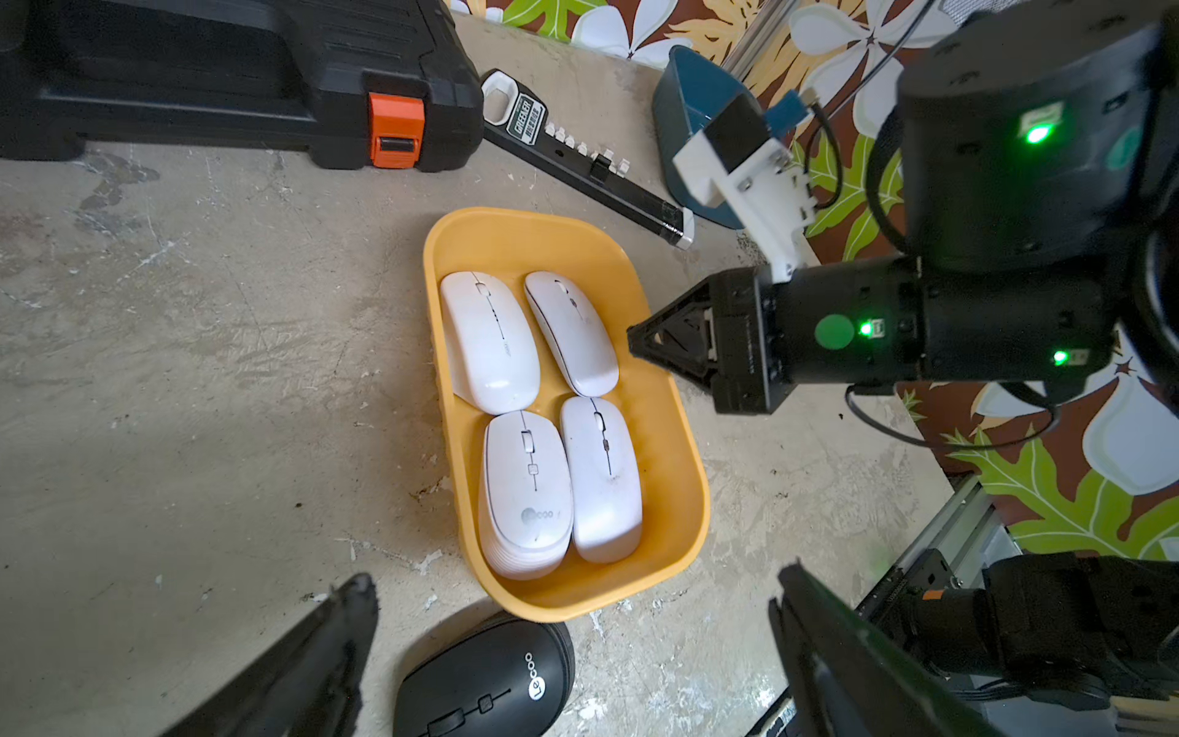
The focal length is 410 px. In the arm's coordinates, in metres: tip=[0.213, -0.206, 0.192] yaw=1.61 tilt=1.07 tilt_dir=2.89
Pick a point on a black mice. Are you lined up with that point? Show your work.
Black mice: pixel (493, 686)
Where the gripper would land if lowered straight down: (441, 609)
Offset right in the picture: about 0.026 m
Offset up in the picture: about -0.032 m
Picture right, in the arm's axes = (cos(yaw), sin(yaw)) = (cos(1.61), sin(1.61)) = (-0.039, 0.999)
Picture up, in the arm's axes = (-sin(yaw), cos(yaw)) = (-0.999, -0.039)
Move = offset right * picture right + offset up * picture up = 0.026 * (-0.039, 0.999) + (-0.032) * (-0.999, -0.039) = (0.031, 0.027) m
Target = tip + move = (0.213, -0.206) + (0.031, 0.027) = (0.244, -0.179) m
Length of the move = sqrt(0.031^2 + 0.027^2) = 0.041 m
Lined up (within 0.02 m)? 0.041 >= 0.02, so no
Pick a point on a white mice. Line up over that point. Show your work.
White mice: pixel (485, 323)
Where the gripper would land if lowered straight down: (441, 609)
Offset right in the picture: about -0.005 m (measured in the arm's xy plane; from this camera angle, the point appears right of the landing spot)
Offset up in the picture: about 0.161 m
Picture right, in the arm's axes = (cos(yaw), sin(yaw)) = (cos(1.61), sin(1.61)) = (-0.039, 0.999)
Picture up, in the arm's axes = (-sin(yaw), cos(yaw)) = (-0.999, -0.039)
Move = offset right * picture right + offset up * picture up = -0.005 * (-0.039, 0.999) + 0.161 * (-0.999, -0.039) = (-0.161, -0.011) m
Target = tip + move = (0.213, -0.206) + (-0.161, -0.011) = (0.052, -0.217) m
Length of the move = sqrt((-0.161)^2 + (-0.011)^2) = 0.161 m
Lined up already (within 0.02 m)? 0.161 >= 0.02, so no
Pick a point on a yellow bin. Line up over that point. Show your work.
Yellow bin: pixel (505, 244)
Where the gripper would land if lowered straight down: (441, 609)
Offset right in the picture: about 0.001 m
Offset up in the picture: about 0.228 m
Picture right, in the arm's axes = (cos(yaw), sin(yaw)) = (cos(1.61), sin(1.61)) = (-0.039, 0.999)
Picture up, in the arm's axes = (-sin(yaw), cos(yaw)) = (-0.999, -0.039)
Move = offset right * picture right + offset up * picture up = 0.001 * (-0.039, 0.999) + 0.228 * (-0.999, -0.039) = (-0.228, -0.008) m
Target = tip + move = (0.213, -0.206) + (-0.228, -0.008) = (-0.015, -0.214) m
Length of the move = sqrt((-0.228)^2 + (-0.008)^2) = 0.228 m
Lined up already (within 0.02 m)? 0.228 >= 0.02, so no
